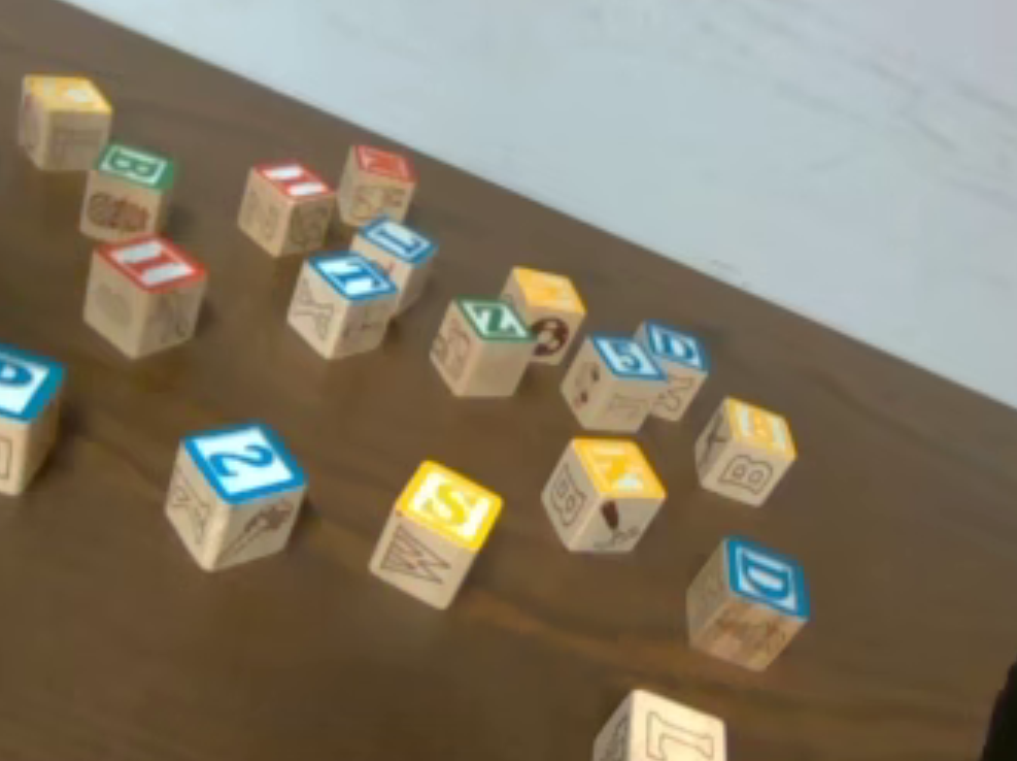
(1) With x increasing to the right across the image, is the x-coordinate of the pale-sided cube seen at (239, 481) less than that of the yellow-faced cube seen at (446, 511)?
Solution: Yes.
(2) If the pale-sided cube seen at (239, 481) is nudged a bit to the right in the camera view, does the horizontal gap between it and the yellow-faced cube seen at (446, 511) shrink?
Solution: Yes.
